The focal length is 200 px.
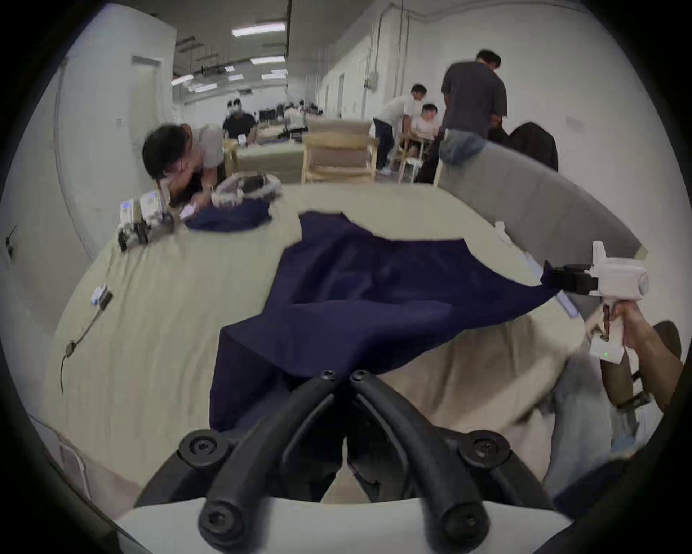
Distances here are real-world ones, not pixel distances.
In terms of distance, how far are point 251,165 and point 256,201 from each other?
1433 millimetres

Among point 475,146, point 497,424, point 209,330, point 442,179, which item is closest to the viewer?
point 497,424

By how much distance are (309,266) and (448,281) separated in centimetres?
33.4

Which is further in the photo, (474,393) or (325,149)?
(325,149)

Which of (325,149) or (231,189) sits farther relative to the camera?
(325,149)

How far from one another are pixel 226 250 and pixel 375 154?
1294mm

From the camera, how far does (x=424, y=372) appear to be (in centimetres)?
31.3

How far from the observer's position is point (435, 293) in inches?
17.12

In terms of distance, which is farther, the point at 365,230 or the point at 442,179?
the point at 442,179

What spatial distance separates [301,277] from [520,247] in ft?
2.913

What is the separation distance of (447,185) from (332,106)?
6.668 metres

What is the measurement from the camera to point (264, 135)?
3.771 meters

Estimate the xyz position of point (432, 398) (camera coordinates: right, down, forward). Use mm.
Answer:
(141, 197, 281)

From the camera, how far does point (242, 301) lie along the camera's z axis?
1.285 feet

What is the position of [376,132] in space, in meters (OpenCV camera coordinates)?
(0.421, -2.040, 2.406)

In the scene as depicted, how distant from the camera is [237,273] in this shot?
1.476ft

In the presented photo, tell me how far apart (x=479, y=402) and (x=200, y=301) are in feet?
1.938

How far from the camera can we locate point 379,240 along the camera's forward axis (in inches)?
22.56

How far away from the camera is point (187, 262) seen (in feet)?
1.537

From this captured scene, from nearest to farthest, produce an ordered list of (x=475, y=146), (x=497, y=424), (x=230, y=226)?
(x=497, y=424) → (x=230, y=226) → (x=475, y=146)

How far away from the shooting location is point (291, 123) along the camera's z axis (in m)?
3.619

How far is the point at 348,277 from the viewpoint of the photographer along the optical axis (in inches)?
17.46

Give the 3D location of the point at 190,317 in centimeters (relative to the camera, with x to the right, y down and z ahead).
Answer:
(-32.5, 8.4, 34.5)
